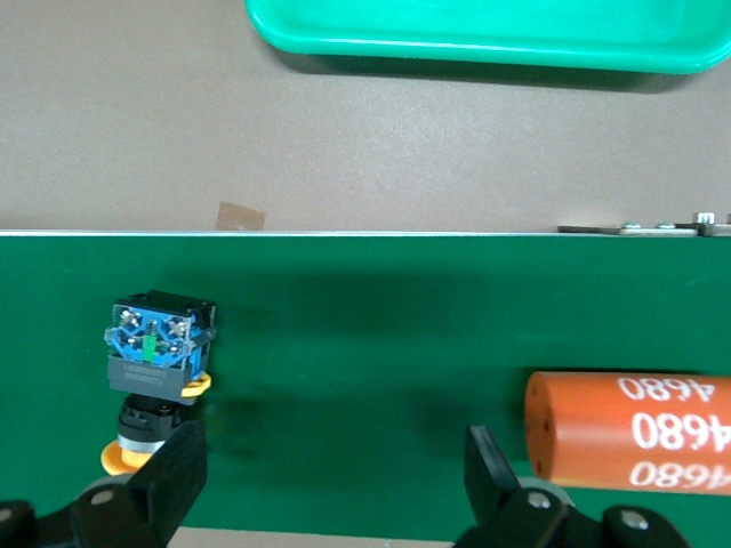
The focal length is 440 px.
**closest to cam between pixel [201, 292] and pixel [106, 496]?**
pixel [106, 496]

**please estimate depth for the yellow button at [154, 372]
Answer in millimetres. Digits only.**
182

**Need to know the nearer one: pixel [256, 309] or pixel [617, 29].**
pixel [256, 309]

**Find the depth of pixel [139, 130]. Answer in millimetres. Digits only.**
265

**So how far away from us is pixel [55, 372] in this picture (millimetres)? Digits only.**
214

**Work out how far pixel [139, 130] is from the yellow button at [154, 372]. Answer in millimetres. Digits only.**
161

